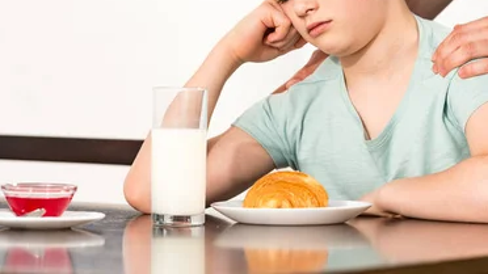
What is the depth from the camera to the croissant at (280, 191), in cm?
237.0
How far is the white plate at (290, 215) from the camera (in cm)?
229.7
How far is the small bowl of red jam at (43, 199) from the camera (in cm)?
227.7
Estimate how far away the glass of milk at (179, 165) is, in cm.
234.5
